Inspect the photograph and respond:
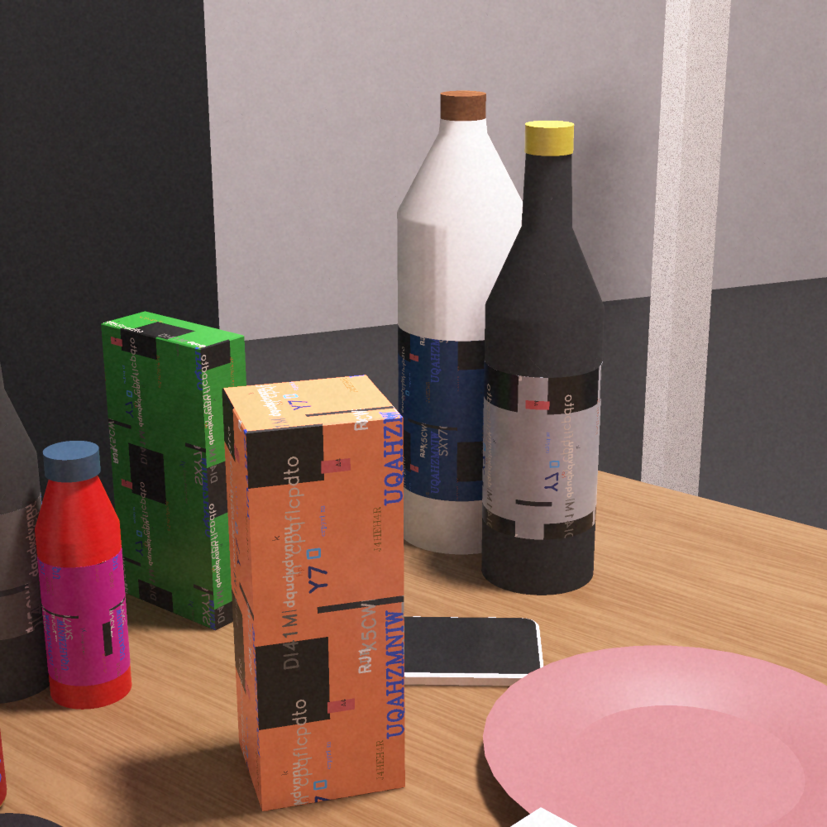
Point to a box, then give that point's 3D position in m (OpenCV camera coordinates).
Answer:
(317, 587), at (-0.046, 0.083, 0.702)

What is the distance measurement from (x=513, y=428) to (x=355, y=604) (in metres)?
0.251

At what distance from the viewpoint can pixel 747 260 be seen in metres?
4.410

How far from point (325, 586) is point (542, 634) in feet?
0.808

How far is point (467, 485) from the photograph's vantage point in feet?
3.296

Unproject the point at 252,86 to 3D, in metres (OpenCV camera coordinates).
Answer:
(-0.406, -0.826, 3.701)

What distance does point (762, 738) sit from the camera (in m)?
0.789

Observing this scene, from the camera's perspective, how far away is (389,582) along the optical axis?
71.3 centimetres

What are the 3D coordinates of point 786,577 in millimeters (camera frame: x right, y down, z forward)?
(251, 110, 986)

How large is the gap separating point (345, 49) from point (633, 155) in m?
0.918

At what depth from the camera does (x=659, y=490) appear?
1131 mm

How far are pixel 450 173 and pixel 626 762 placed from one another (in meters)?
0.395

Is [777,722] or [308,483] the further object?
[777,722]

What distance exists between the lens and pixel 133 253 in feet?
4.312

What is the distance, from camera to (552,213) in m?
0.901

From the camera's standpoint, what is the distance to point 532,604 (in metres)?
0.950

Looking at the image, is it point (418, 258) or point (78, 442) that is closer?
point (78, 442)
